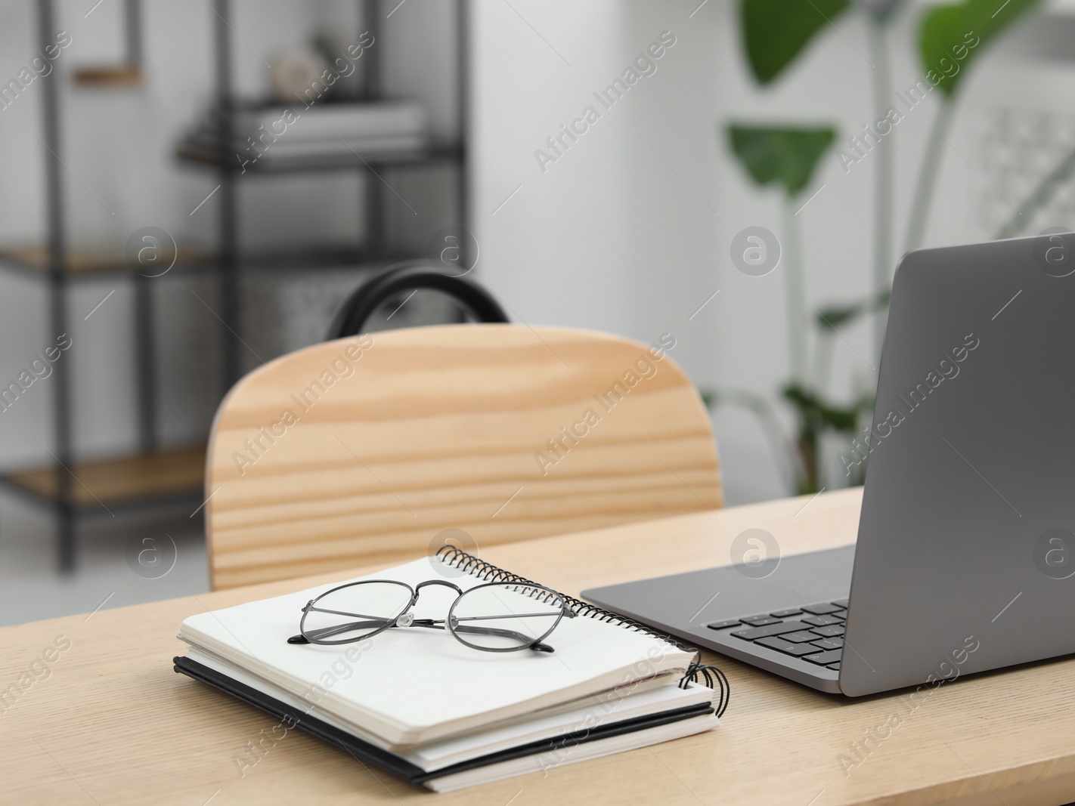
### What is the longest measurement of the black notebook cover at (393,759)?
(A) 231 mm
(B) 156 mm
(A)

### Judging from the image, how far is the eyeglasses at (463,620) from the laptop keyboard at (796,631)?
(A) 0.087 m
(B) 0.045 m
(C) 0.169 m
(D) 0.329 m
(C)

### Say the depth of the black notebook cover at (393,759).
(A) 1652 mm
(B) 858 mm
(B)

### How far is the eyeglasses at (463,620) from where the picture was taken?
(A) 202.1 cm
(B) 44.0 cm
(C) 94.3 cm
(C)

